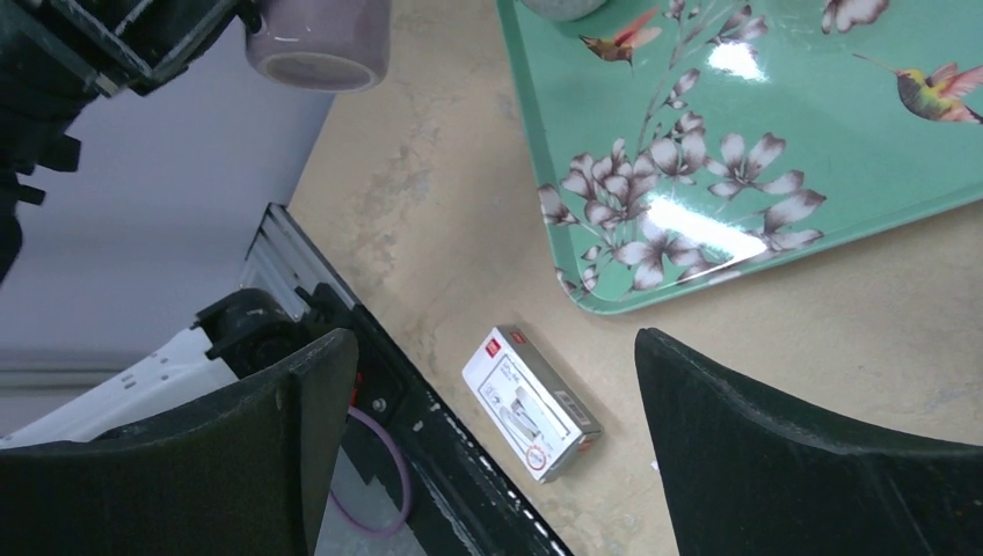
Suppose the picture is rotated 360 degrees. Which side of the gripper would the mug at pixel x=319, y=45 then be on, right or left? Left.
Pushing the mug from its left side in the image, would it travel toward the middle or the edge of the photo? The middle.
